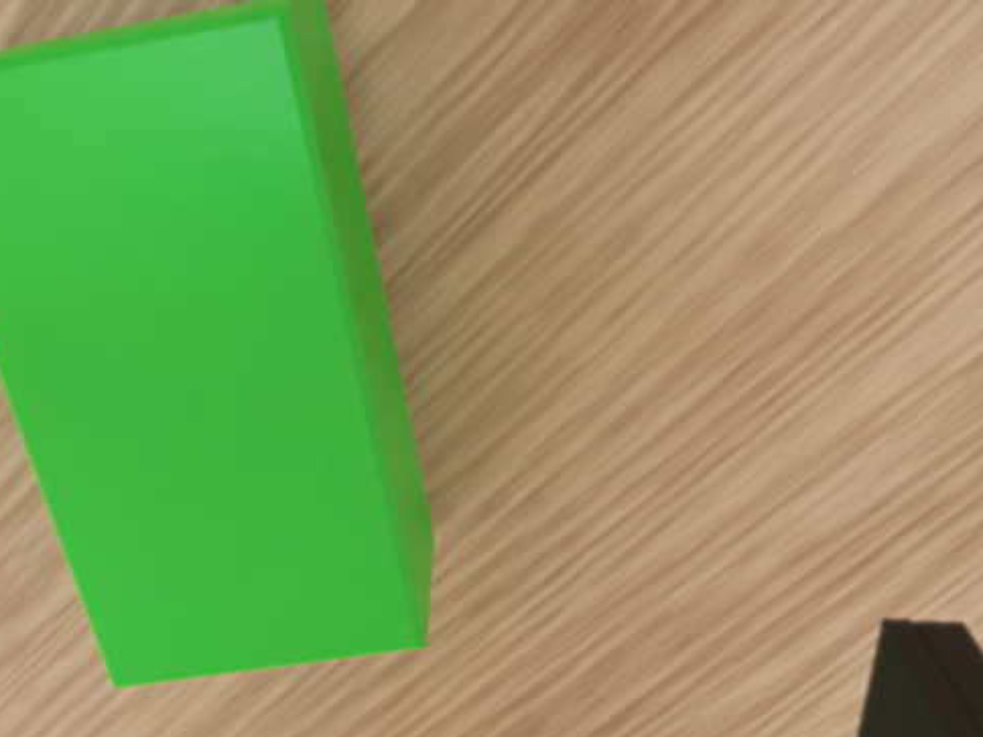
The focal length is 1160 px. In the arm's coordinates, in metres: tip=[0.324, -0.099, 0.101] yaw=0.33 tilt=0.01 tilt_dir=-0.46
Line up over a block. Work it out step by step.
Block: at (191, 333)
Spot straight below the gripper: (402, 283)
Error right in the image: about -0.023 m
Error up in the image: about 0.003 m
Image right, in the arm's axes = (cos(yaw), sin(yaw)) = (cos(0.33), sin(0.33)) = (0.946, 0.324)
Image up, in the arm's axes = (-sin(yaw), cos(yaw)) = (-0.324, 0.946)
Move = error right * image right + error up * image up = -0.023 * (0.946, 0.324) + 0.003 * (-0.324, 0.946) = (-0.023, -0.005) m
New position = tip + move = (0.324, -0.099) + (-0.023, -0.005) = (0.301, -0.104) m
Distance to move = sqrt((-0.023)^2 + (-0.005)^2) = 0.024 m
Lined up to begin with (within 0.02 m)? 0.024 >= 0.02, so no
